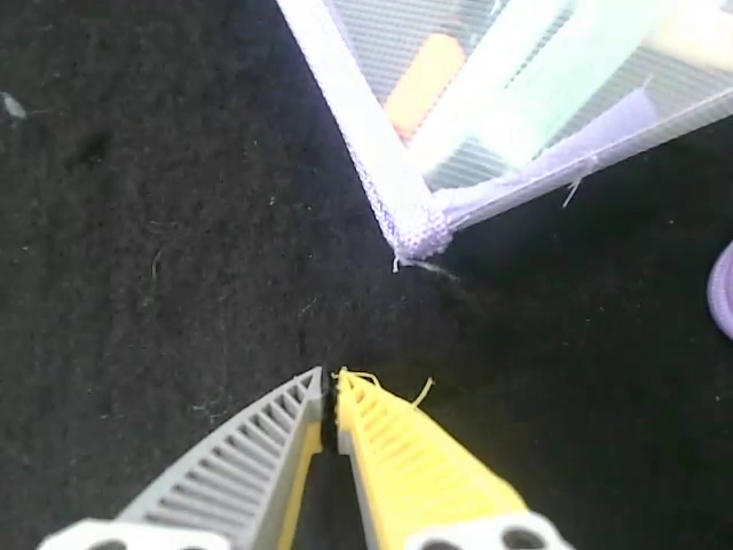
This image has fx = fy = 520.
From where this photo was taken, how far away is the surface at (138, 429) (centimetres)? Approximately 14.6 centimetres
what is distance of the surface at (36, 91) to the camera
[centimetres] Approximately 15.9 centimetres
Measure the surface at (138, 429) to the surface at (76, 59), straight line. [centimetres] Approximately 11.3 centimetres
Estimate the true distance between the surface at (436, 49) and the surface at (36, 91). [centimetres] Approximately 12.2 centimetres
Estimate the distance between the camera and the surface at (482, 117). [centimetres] Approximately 15.0 centimetres
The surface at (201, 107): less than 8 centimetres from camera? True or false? False
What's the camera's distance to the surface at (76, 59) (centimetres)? Approximately 16.0 centimetres
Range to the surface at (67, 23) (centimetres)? Approximately 16.2 centimetres
